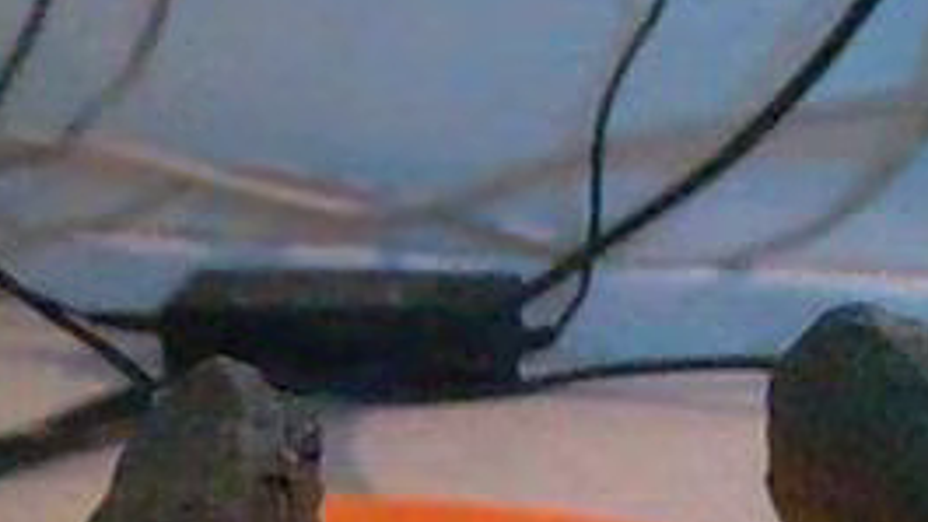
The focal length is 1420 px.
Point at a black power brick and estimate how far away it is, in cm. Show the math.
Location: (316, 327)
Opposite edges: (162, 334), (530, 334)
Apparent size = 530 - 162 = 368 px
Real size ≈ 13.5 cm
Depth = focal length × real size / apparent size = 1420 × 13.5 / 368 = 52.1 cm
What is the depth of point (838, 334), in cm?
10.2
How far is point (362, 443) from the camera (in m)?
0.471
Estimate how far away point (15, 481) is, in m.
0.443
